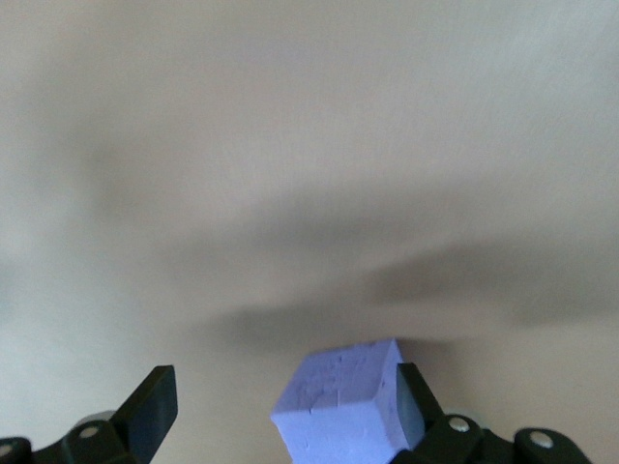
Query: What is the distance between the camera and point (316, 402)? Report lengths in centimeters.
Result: approx. 18.4 centimeters
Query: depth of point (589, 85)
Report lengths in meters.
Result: approx. 0.158 meters
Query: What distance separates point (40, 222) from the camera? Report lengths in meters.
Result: approx. 0.312 meters
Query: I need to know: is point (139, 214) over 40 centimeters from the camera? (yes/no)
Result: no
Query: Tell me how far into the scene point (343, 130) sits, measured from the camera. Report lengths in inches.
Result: approx. 7.9 inches
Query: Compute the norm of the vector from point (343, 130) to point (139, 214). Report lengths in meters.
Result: approx. 0.163 meters
